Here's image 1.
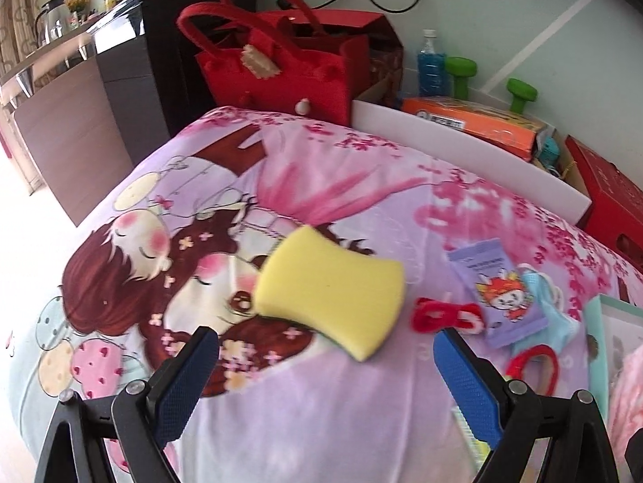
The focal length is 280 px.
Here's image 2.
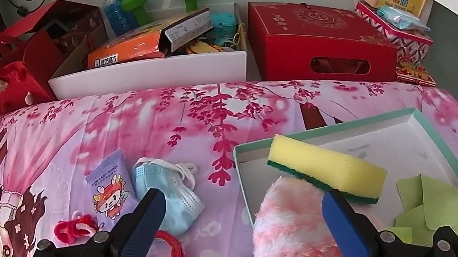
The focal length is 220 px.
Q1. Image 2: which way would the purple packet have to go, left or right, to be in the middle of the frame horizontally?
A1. right

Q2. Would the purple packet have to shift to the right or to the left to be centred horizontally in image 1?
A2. left

